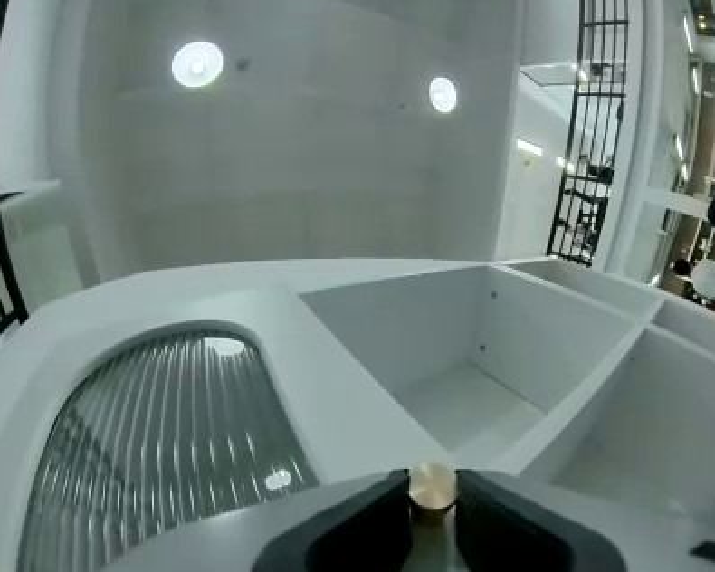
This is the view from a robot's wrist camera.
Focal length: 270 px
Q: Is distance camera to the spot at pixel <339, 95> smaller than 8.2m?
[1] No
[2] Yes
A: 2
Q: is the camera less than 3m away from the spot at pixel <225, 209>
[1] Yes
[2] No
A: 2
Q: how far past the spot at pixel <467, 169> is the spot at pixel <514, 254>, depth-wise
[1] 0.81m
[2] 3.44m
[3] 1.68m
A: 1
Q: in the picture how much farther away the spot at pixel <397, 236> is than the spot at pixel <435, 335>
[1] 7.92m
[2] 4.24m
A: 2
